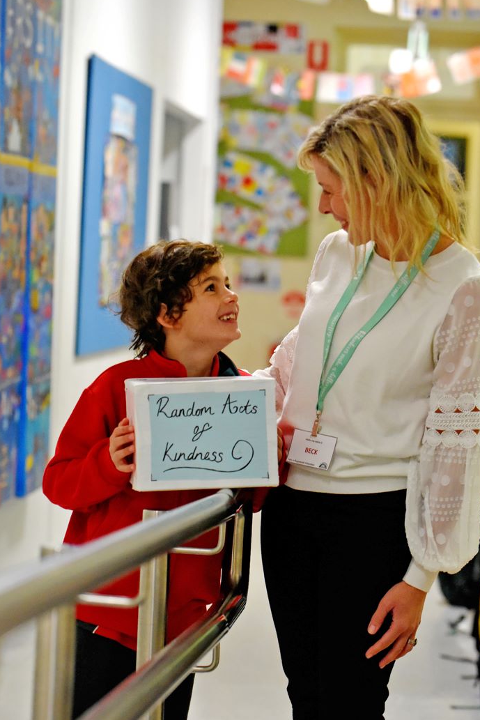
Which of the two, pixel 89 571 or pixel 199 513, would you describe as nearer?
pixel 89 571

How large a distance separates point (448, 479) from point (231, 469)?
0.32 metres

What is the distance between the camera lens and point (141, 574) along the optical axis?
4.70 feet

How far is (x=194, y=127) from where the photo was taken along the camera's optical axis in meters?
7.04

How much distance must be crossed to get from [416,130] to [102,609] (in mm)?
882

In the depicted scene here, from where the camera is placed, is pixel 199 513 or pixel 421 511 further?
pixel 421 511

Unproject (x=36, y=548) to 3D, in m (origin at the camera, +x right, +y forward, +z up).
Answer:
(-0.78, 4.00, -0.72)

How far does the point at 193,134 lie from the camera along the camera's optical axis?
23.1 ft

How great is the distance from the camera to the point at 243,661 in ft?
12.8

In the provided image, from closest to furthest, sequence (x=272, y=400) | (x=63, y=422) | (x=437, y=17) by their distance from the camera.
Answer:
1. (x=272, y=400)
2. (x=63, y=422)
3. (x=437, y=17)

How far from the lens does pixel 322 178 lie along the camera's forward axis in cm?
163

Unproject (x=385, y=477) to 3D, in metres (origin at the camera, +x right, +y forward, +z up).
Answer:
(0.22, 1.60, -0.18)

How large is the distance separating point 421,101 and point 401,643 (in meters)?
7.66

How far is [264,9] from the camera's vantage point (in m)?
8.11

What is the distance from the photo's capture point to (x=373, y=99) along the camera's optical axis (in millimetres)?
1612

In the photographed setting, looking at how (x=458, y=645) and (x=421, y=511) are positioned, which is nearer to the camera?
(x=421, y=511)

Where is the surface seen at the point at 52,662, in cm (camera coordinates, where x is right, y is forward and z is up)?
(-18, 100, -29)

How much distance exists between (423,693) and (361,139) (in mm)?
2529

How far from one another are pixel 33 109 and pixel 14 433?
110cm

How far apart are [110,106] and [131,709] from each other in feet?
12.5

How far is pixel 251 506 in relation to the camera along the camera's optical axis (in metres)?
1.71

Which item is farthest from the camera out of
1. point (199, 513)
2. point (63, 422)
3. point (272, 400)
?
point (63, 422)

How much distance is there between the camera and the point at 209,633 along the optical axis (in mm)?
1477
